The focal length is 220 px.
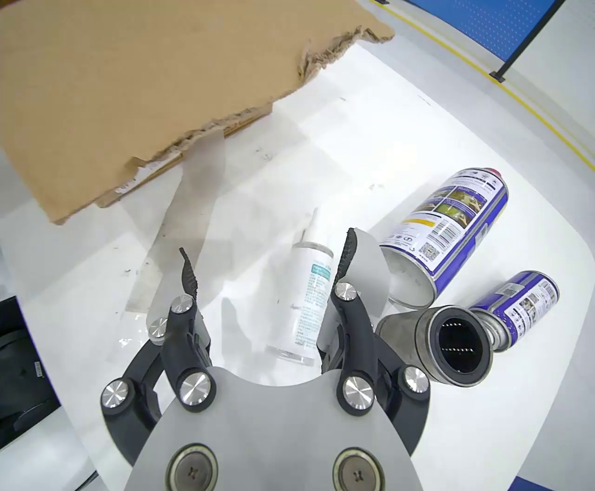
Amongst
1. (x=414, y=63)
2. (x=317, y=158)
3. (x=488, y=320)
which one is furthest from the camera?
(x=414, y=63)

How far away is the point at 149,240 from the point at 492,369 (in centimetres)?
36.6

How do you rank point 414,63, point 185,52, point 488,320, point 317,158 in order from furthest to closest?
point 414,63 → point 317,158 → point 488,320 → point 185,52

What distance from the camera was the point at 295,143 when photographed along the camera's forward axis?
0.961 ft

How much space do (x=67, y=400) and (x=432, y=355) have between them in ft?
0.89

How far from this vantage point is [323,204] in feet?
0.84

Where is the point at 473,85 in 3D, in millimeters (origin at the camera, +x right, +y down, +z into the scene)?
(1589, -1282, 1633)

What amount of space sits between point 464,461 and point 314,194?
290 millimetres

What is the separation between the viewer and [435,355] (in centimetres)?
13.7

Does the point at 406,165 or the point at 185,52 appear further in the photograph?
the point at 406,165

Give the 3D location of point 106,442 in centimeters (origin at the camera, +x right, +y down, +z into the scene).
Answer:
(-13.0, 15.1, 16.2)

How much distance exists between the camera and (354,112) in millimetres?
327

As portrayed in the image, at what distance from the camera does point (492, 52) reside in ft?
5.53

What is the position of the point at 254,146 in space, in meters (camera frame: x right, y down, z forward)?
(-0.034, -0.123, 0.286)

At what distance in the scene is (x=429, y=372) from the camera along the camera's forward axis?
14.3cm

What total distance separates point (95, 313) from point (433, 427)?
0.31 meters

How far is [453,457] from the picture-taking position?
0.17m

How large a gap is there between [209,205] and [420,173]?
10.87 inches

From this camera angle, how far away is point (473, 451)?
177mm

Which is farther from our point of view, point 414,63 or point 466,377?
point 414,63

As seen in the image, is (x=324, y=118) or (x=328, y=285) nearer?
(x=328, y=285)

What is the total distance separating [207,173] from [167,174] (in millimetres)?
43

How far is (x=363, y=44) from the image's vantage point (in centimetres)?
166.5
